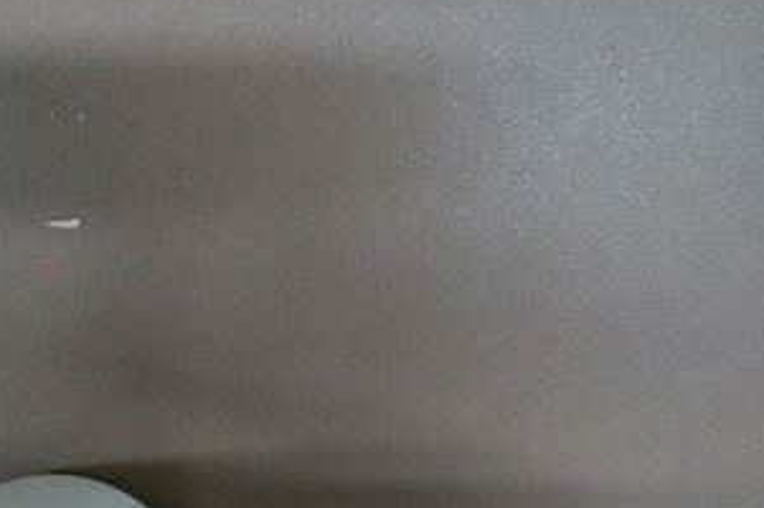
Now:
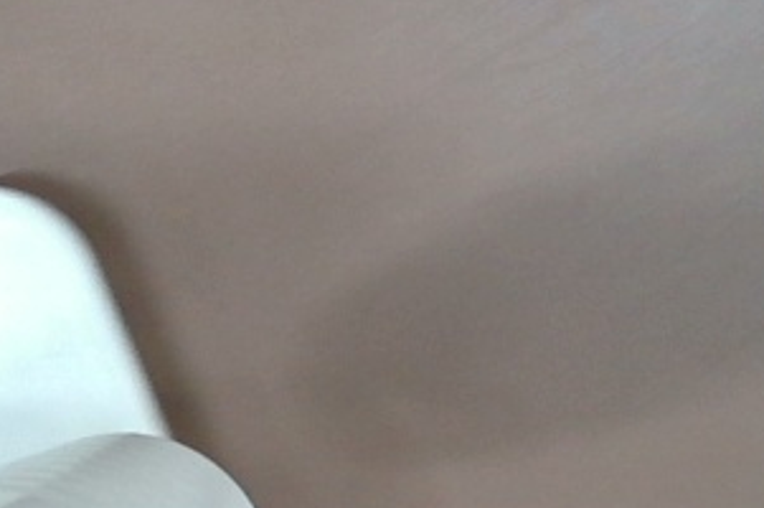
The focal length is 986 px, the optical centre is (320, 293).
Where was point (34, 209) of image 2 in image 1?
out of view
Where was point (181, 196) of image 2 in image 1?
out of view
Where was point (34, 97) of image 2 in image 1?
out of view
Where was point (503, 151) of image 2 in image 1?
out of view
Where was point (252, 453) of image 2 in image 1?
out of view
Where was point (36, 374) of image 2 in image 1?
out of view
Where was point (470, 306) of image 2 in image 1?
out of view
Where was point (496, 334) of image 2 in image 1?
out of view
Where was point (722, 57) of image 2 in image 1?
out of view
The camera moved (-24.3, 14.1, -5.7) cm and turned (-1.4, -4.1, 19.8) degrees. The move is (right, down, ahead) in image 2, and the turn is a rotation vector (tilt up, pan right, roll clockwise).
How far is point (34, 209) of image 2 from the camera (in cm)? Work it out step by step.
Same point in image 1: out of view, so can't triangulate
Depth ≈ 27.4 cm
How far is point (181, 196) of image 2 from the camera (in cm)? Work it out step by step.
Same point in image 1: out of view, so can't triangulate
Depth ≈ 27.9 cm
